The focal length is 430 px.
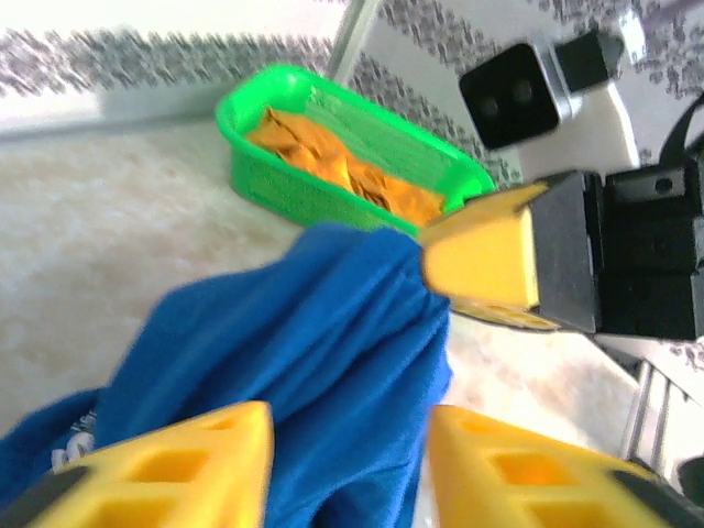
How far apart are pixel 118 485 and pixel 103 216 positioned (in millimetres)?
460

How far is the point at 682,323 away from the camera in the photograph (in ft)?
0.493

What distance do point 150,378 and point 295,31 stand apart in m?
0.690

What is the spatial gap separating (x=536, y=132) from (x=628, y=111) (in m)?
0.517

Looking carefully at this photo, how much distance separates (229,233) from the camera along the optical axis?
50.9cm

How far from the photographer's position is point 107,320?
1.251 feet

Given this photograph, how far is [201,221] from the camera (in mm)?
503

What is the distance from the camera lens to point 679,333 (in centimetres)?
15.1

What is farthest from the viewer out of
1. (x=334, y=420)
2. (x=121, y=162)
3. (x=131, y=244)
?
(x=121, y=162)

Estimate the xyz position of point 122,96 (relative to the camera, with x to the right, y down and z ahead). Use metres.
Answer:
(-0.291, -0.225, 0.563)

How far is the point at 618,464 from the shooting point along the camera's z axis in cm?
6.6

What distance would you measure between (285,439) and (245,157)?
0.407 m

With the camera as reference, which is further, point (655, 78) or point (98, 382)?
point (655, 78)

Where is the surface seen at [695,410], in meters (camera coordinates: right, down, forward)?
(0.530, 0.216, 0.647)

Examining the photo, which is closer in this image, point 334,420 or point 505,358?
point 334,420

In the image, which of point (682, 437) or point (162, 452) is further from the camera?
point (682, 437)

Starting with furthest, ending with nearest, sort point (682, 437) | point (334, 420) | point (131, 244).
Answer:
point (682, 437) > point (131, 244) > point (334, 420)

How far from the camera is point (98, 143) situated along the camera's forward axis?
52.0 cm

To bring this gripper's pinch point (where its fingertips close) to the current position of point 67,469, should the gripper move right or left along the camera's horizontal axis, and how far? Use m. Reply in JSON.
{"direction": "left", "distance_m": 0.042}

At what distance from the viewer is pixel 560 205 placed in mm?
150

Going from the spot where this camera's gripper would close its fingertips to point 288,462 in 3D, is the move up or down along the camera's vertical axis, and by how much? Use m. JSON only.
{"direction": "down", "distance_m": 0.028}

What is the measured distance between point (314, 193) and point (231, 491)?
44.6 cm

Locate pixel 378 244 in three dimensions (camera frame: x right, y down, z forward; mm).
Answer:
(12, -8, 149)

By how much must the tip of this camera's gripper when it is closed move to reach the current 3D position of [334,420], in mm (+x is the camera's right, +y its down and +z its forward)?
(-4, 16, 48)

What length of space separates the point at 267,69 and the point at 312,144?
0.118m

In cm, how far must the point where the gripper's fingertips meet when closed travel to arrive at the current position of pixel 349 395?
5.1

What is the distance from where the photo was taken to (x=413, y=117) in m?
0.783
